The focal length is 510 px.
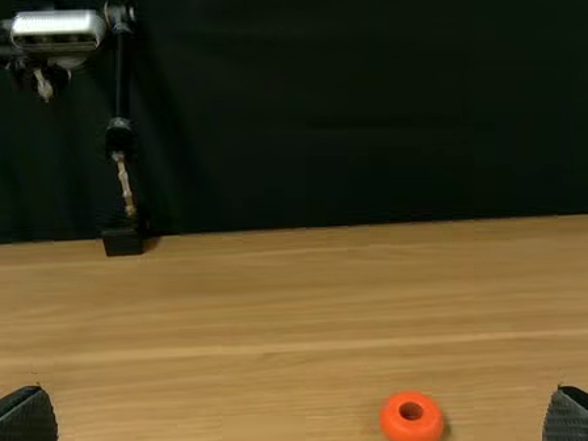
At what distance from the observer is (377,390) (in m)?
0.400

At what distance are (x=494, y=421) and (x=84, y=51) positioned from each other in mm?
480

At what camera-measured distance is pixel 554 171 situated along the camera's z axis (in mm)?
733

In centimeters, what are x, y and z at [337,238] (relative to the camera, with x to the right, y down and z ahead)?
(5.5, 2.2, 63.8)

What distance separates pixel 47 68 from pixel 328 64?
1.138ft

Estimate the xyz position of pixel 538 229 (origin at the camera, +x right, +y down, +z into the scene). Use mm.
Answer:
(304, 11, 628)

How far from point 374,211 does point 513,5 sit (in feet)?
1.083

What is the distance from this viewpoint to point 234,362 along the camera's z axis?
44.0 cm

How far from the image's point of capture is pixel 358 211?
2.532 ft

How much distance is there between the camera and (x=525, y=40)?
26.21 inches

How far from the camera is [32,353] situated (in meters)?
0.467

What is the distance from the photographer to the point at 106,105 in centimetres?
72.0

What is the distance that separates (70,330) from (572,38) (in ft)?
2.293

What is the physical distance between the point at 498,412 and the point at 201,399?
8.93 inches

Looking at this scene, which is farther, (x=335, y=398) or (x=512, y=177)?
(x=512, y=177)

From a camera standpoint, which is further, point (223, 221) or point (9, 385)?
point (223, 221)

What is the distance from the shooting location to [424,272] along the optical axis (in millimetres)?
554

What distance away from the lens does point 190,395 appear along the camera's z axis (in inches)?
16.08

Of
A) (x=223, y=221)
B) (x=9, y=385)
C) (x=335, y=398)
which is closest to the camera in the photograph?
(x=335, y=398)

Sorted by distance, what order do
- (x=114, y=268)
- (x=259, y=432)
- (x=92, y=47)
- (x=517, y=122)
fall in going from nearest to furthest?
(x=259, y=432) < (x=92, y=47) < (x=114, y=268) < (x=517, y=122)

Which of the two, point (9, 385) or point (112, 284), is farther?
point (112, 284)

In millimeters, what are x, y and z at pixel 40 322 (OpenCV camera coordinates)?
(-257, 103, 512)

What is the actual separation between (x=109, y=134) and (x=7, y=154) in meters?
0.241
